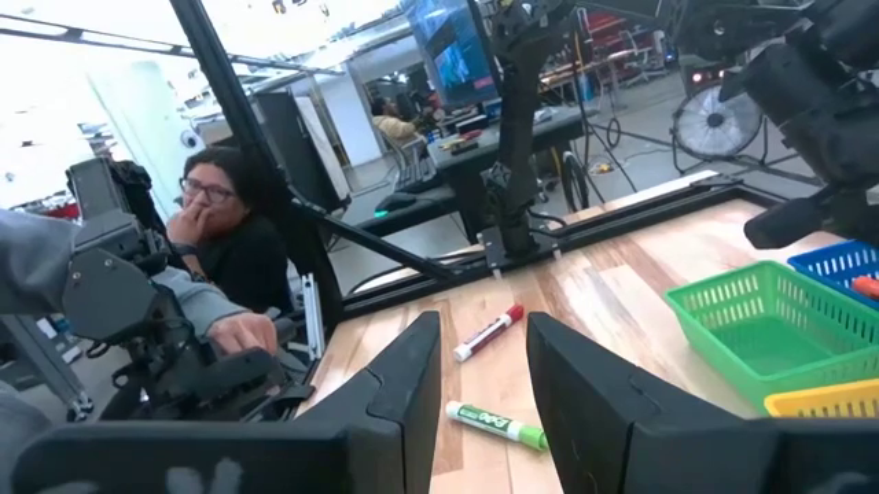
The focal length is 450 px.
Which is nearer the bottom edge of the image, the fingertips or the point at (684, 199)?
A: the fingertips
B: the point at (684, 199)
A: the fingertips
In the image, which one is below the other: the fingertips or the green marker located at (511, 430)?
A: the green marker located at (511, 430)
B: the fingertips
A: the green marker located at (511, 430)
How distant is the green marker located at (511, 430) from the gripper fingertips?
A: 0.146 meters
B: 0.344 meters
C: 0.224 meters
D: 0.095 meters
B: 0.344 meters
